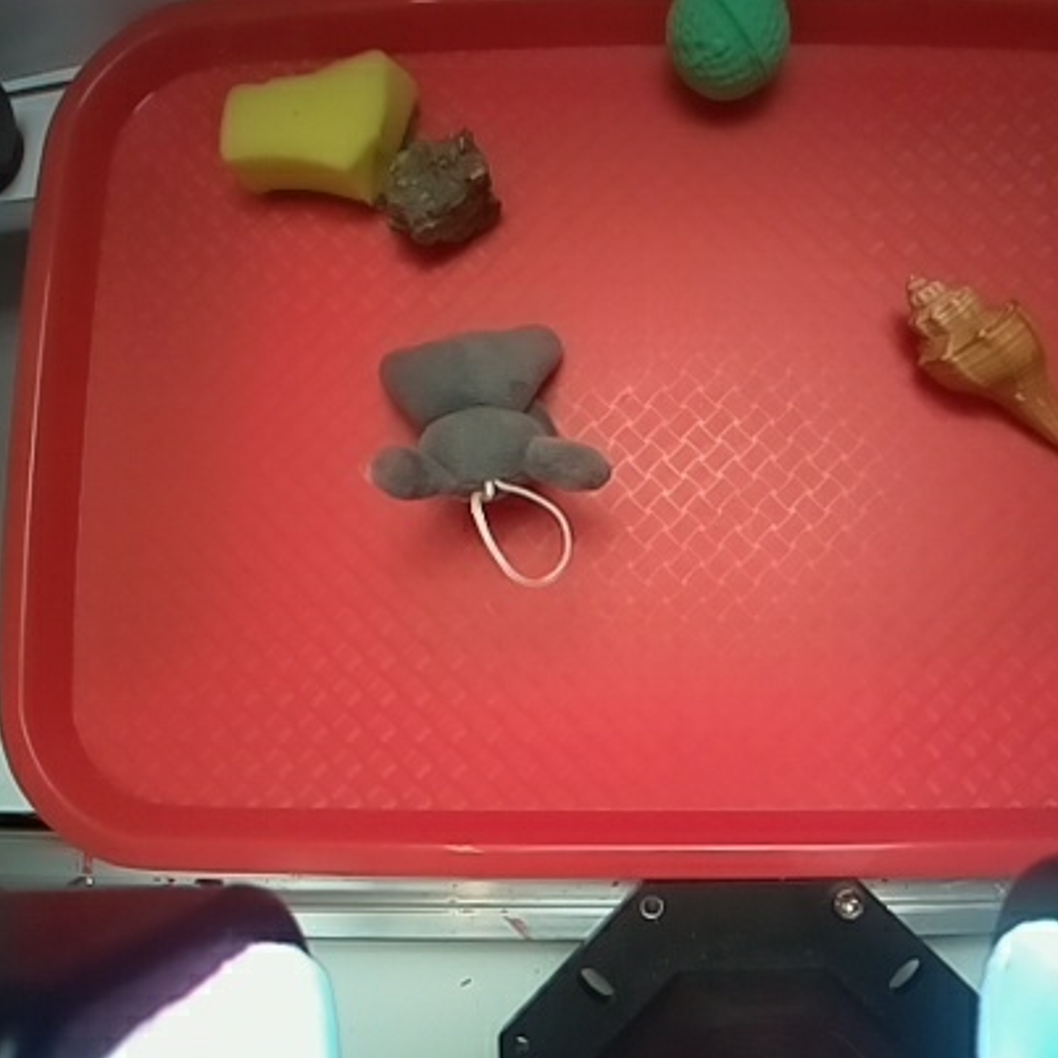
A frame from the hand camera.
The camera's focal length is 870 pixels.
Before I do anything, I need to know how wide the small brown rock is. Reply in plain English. I'd estimate 1.6 in.
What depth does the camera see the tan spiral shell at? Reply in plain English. I'd estimate 11.2 in.
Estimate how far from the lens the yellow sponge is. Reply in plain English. It's roughly 11.5 in from the lens.
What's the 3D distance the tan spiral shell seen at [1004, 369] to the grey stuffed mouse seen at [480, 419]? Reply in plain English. I'd say 6.8 in.
